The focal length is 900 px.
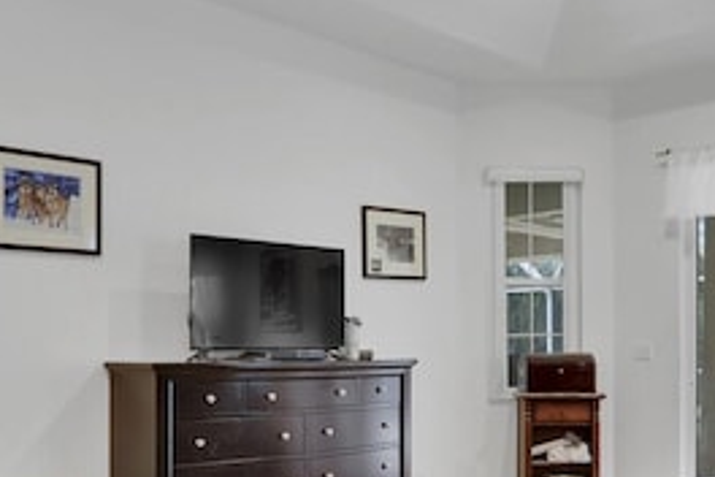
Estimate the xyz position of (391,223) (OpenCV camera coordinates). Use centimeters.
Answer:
(22, -8, 554)

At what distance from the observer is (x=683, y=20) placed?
16.3 ft

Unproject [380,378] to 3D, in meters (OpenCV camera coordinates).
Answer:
(0.13, 0.75, 4.73)

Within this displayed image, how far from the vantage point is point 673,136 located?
5.61 meters

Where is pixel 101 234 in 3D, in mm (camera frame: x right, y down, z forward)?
(-1180, -8, 4278)

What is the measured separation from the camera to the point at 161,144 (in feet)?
14.9

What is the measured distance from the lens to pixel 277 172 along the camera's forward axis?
5013mm

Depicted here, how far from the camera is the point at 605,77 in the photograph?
5.81 metres

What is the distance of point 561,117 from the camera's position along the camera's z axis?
5948 millimetres

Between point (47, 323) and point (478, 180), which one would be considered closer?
point (47, 323)

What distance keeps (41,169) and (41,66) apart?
1.51 ft

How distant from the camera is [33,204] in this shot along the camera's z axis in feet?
13.4

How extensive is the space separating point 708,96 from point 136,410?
3.83 m

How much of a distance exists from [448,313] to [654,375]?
1.37 m

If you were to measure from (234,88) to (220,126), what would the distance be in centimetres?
23

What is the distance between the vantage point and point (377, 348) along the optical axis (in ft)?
17.7

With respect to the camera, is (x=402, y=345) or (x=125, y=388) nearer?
(x=125, y=388)

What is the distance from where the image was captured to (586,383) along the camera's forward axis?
546cm

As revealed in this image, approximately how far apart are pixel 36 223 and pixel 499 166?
303 cm

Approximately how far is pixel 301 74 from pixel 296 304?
4.48ft
